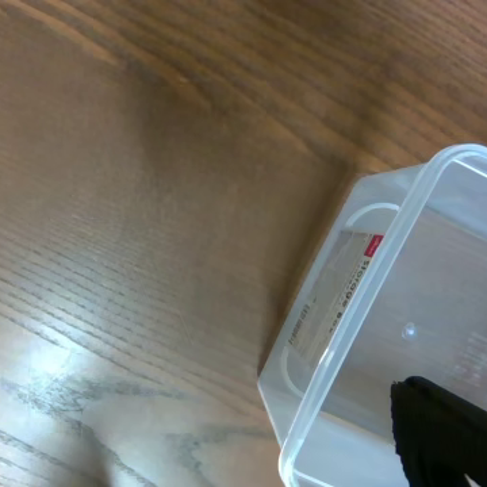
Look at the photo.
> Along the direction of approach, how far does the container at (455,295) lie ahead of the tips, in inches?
7.5
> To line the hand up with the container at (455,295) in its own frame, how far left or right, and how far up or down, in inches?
right 7.6 / down 3.8
